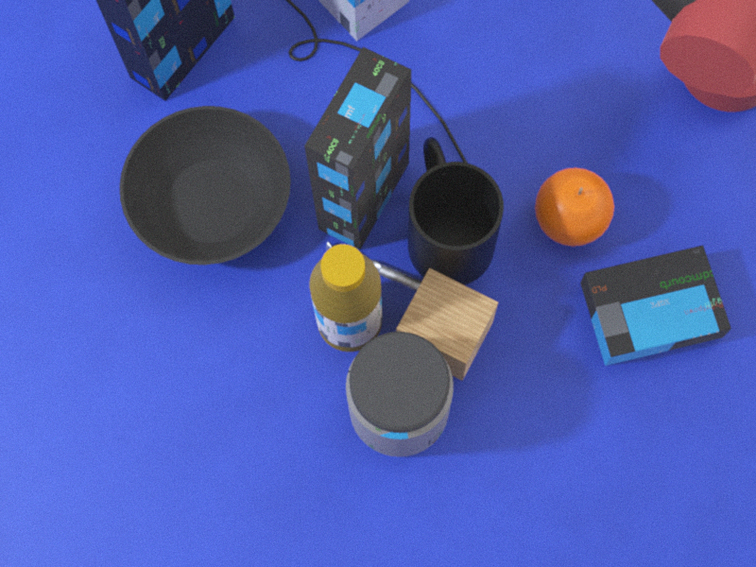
- How far do you reckon the box located at (360, 147) is from the jar located at (399, 393)?
- The box located at (360, 147) and the jar located at (399, 393) sit about 17.0 cm from each other.
- In this picture, how far from the camera is the jar located at (399, 393)?
- The estimated depth of the jar located at (399, 393) from the camera is 85.8 cm.
- Checking: how far is the mug located at (453, 217) from my camera right now?
- Measured from the camera, the mug located at (453, 217) is 99.7 cm away.
- I want to know how far the box located at (360, 147) is from the camera.
- The z-distance from the camera to the box located at (360, 147) is 84.0 cm.
- Give me the range from the camera to point (197, 130).
- The camera sees point (197, 130) at a depth of 100.2 cm.
- Need depth of point (318, 250) from the camera.
- In this image, the depth of point (318, 250) is roughly 99.5 cm.
- what is distance of point (99, 35) to the camera
- In camera coordinates, point (99, 35) has a depth of 105.5 cm.
